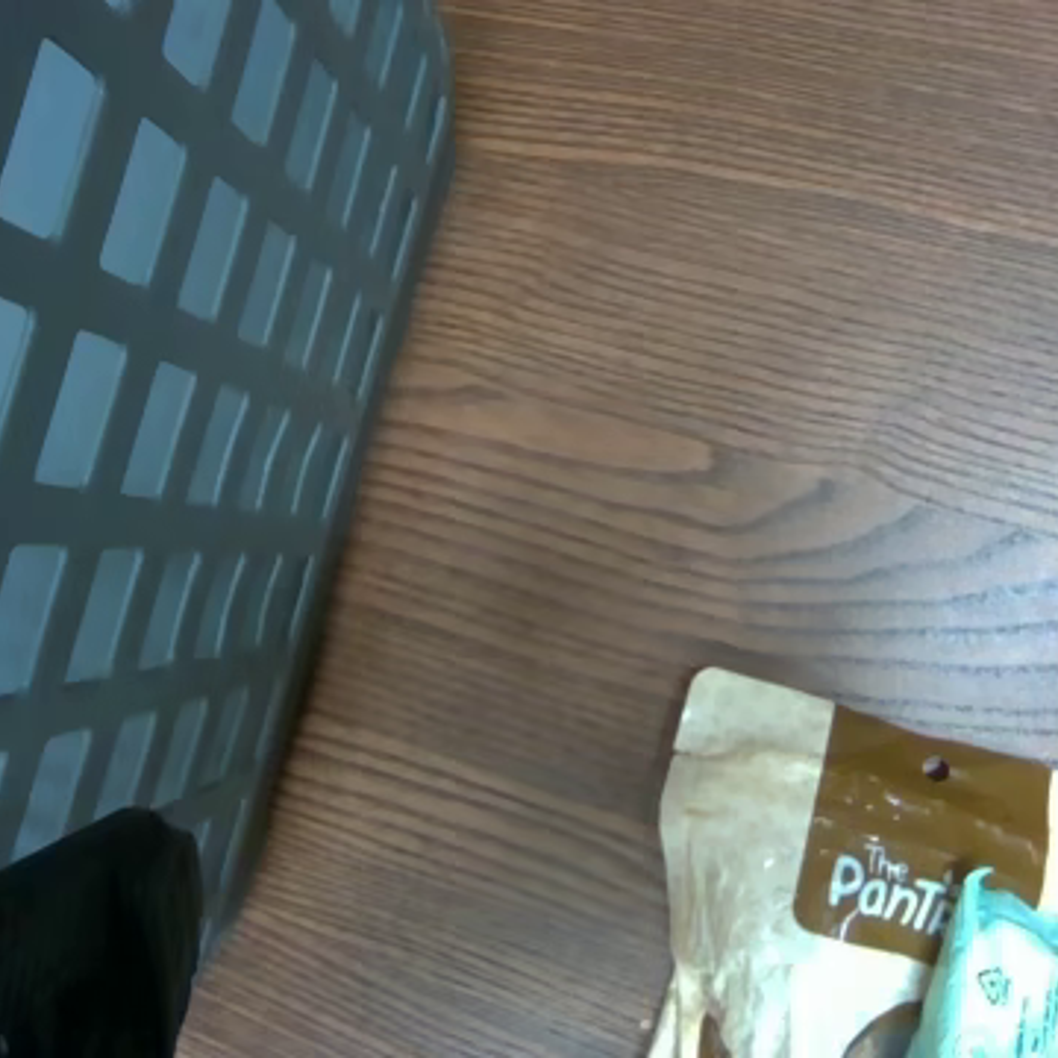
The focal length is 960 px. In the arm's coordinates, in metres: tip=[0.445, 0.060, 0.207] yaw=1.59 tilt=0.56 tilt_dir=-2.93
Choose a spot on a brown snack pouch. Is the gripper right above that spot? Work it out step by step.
Brown snack pouch: at (883, 839)
Going straight down, the gripper lands at: (717, 702)
Gap right in the picture ≈ 0.047 m
Gap up in the picture ≈ -0.037 m
Picture right, in the arm's axes = (cos(yaw), sin(yaw)) = (cos(1.59), sin(1.59)) = (-0.019, 1.000)
Picture up, in the arm's axes = (-sin(yaw), cos(yaw)) = (-1.000, -0.019)
Move = gap right × picture right + gap up × picture up = 0.047 × (-0.019, 1.000) + (-0.037) × (-1.000, -0.019) = (0.036, 0.048) m
Target = tip + move = (0.445, 0.060) + (0.036, 0.048) = (0.481, 0.108) m
Distance to move = √(0.036² + 0.048²) = 0.060 m
Lined up (within 0.02 m)? 0.060 ≥ 0.02, so no
